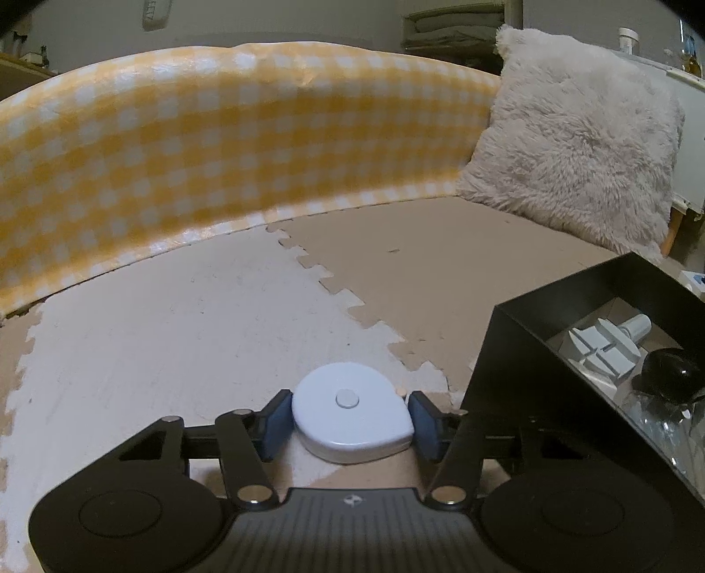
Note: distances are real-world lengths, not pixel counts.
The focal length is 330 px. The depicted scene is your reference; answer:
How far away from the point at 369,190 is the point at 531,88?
0.312 metres

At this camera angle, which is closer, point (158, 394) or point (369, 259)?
point (158, 394)

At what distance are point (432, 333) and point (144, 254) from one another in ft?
1.003

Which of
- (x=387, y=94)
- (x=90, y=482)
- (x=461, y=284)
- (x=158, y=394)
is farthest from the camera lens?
(x=387, y=94)

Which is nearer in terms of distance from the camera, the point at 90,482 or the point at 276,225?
the point at 90,482

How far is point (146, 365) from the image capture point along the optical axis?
0.184 m

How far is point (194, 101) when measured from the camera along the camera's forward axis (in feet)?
0.741

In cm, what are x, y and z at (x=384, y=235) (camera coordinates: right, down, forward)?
(3.6, -9.3, 34.5)

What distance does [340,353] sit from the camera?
0.199m

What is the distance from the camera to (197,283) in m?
0.263

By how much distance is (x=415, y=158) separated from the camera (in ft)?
1.385

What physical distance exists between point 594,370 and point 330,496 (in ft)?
0.576

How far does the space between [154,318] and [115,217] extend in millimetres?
147

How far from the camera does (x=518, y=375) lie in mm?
116

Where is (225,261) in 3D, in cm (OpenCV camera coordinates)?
(-12.0, -5.7, 29.4)

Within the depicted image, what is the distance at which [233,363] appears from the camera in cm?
19.0

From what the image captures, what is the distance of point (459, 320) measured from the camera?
8.97 inches
